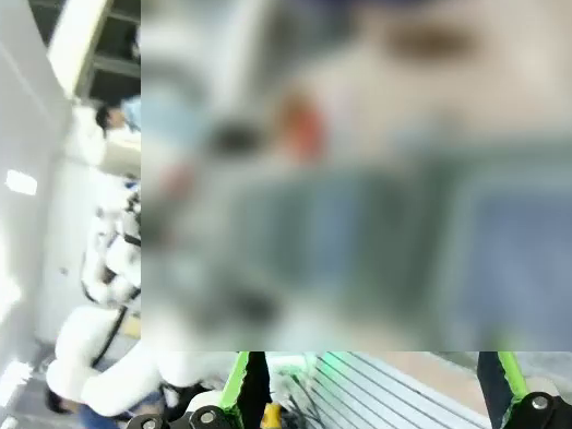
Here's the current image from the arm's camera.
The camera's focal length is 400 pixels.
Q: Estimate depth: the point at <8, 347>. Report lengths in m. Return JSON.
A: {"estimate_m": 3.526}
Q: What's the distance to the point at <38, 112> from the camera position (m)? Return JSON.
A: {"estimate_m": 3.855}
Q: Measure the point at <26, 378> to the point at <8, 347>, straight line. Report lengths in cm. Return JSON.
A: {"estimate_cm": 88.0}
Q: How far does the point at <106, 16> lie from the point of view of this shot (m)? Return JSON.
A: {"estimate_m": 5.099}
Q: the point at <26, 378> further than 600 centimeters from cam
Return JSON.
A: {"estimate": false}
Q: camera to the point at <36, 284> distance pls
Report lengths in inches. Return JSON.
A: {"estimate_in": 188.9}
